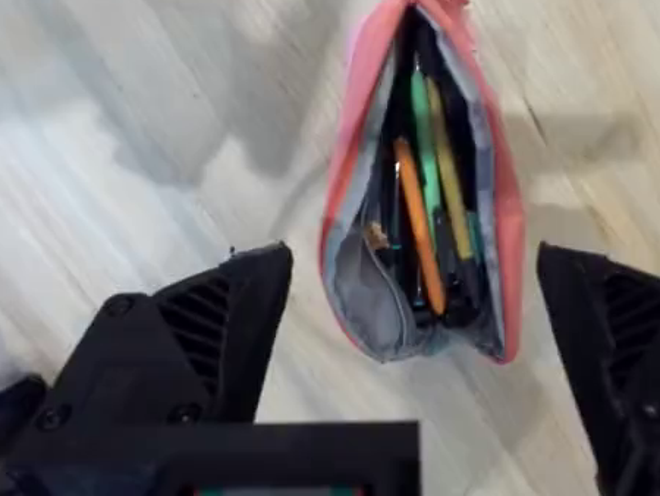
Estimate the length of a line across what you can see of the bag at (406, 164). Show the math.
True size ~ 9.5 cm
Edges: (333, 164), (513, 166)
Size in the image = sqrt((513 - 333)**2 + (166 - 164)**2) = 180 px
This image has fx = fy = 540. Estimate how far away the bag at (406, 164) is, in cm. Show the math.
Depth = focal length * true size / size in the image = 540 * 9.5 / 180 = 28.5 cm
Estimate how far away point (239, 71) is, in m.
0.357
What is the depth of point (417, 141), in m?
0.329
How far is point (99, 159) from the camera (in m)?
0.371
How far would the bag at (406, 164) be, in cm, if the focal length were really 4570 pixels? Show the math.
Depth = focal length * true size / size in the image = 4570 * 9.5 / 180 = 241.2 cm
